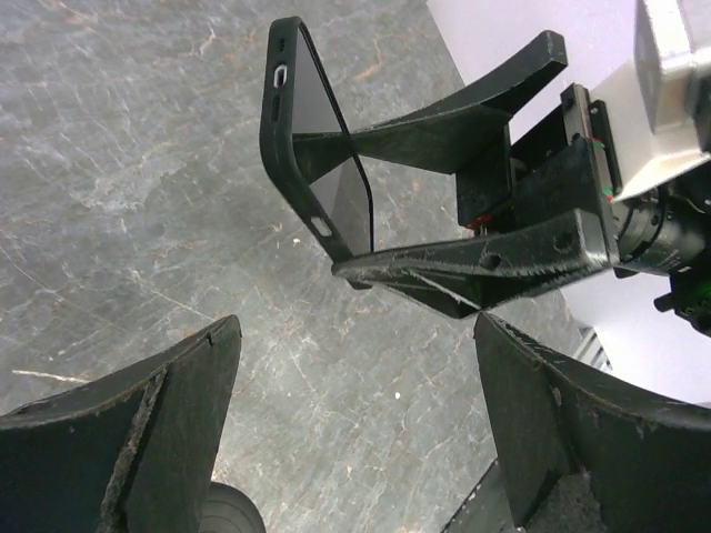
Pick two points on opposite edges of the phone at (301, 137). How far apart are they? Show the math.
Actual size ≈ 10.1 cm
Endpoints: (268, 51), (349, 258)
Size in pixels = √((349 − 268)² + (258 − 51)²) = 222 px
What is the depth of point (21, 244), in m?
0.307
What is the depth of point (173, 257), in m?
0.373
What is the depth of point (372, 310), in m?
0.498
